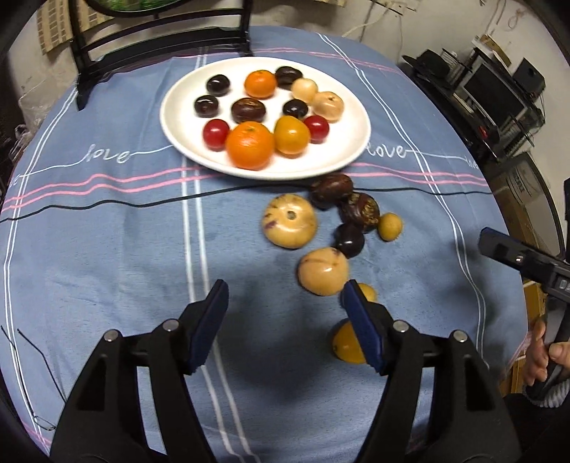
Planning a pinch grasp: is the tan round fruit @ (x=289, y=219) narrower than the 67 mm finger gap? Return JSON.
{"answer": true}

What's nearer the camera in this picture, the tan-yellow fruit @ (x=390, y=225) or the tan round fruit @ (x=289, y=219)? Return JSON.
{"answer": "tan round fruit"}

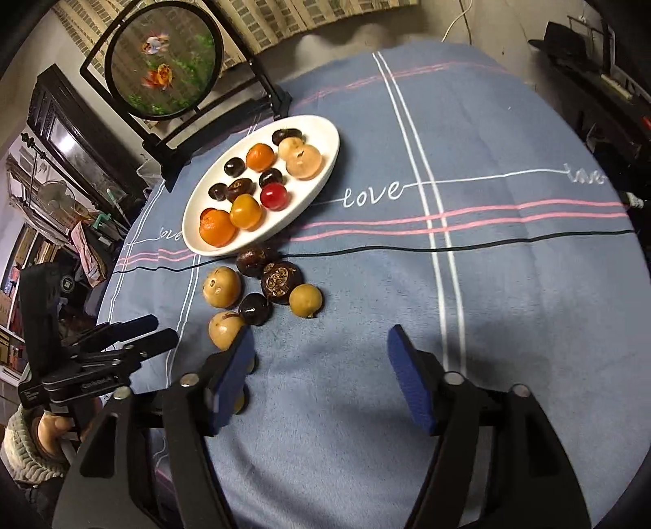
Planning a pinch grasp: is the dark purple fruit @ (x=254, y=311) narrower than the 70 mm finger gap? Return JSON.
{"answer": true}

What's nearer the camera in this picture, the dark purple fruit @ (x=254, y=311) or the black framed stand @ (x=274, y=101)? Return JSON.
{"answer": "dark purple fruit"}

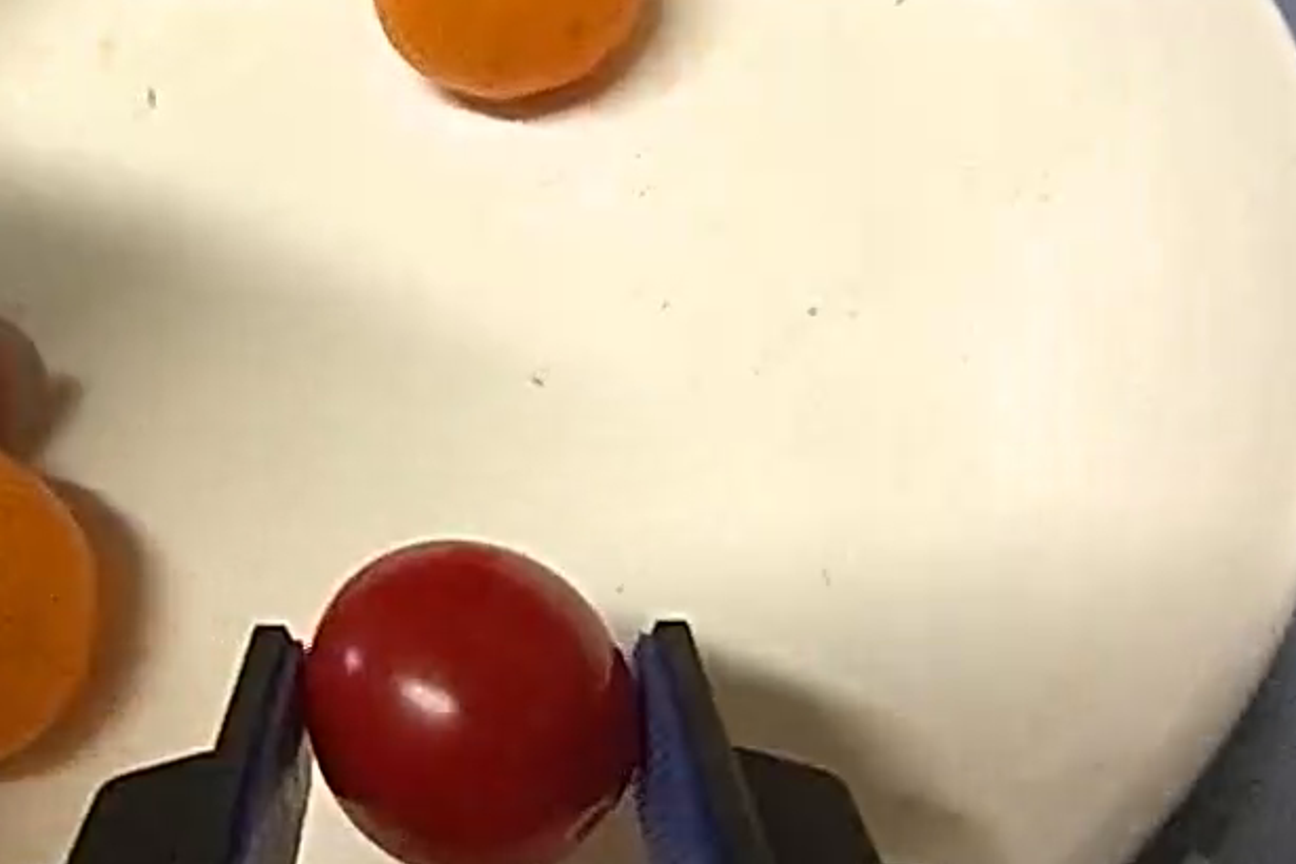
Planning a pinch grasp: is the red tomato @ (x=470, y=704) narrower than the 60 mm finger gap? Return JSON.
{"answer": true}

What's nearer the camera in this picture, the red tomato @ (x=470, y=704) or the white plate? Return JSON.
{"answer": "red tomato"}

